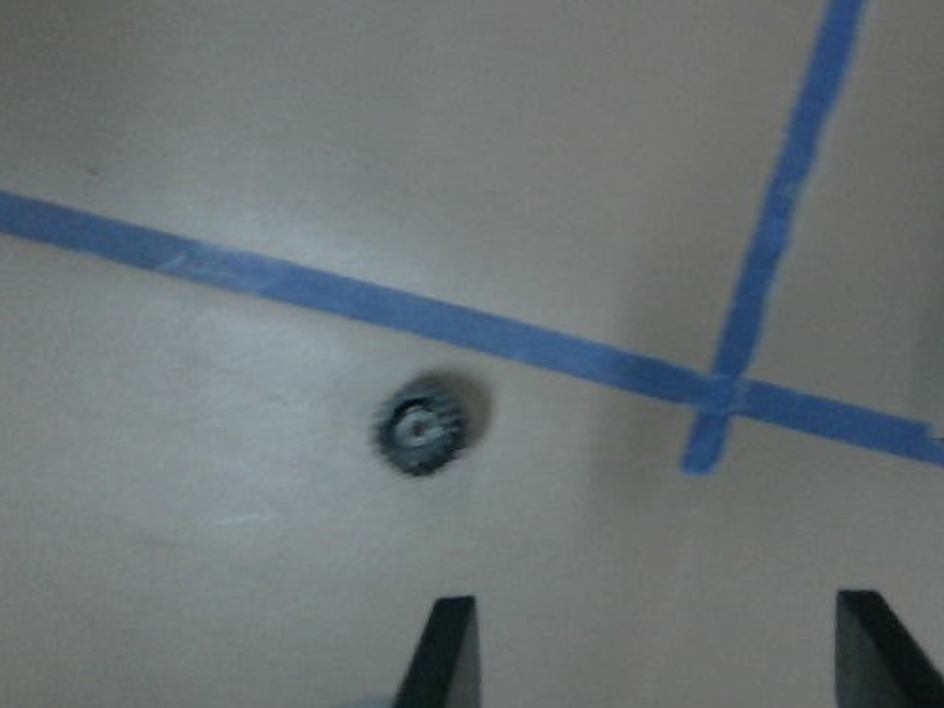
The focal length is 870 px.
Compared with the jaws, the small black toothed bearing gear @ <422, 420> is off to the left.
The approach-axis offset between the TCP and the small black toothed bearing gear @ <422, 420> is 6.4 cm.
